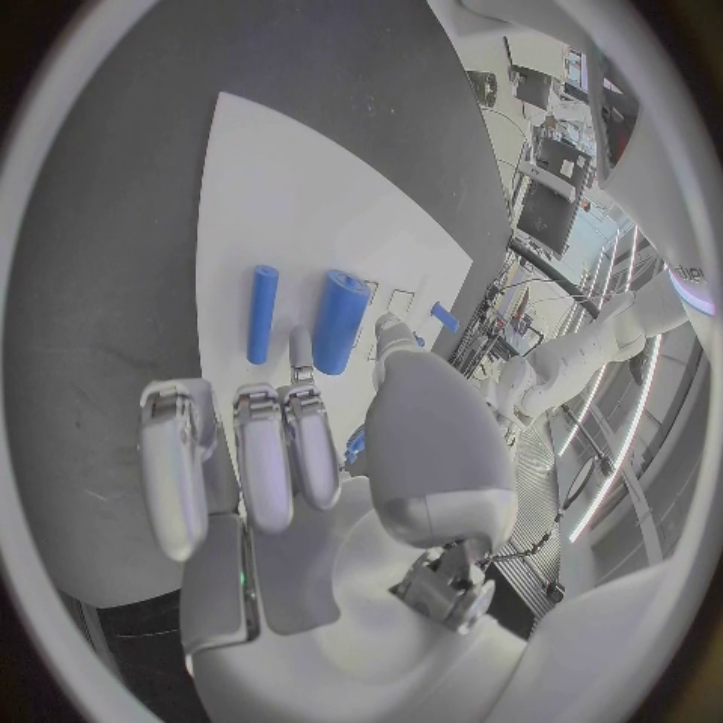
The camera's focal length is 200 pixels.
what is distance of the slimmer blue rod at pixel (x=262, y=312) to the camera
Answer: 11 cm
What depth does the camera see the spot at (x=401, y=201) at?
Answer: 15 cm
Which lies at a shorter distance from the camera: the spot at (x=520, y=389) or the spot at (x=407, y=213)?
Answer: The spot at (x=407, y=213)
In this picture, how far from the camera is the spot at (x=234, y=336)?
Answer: 12 cm
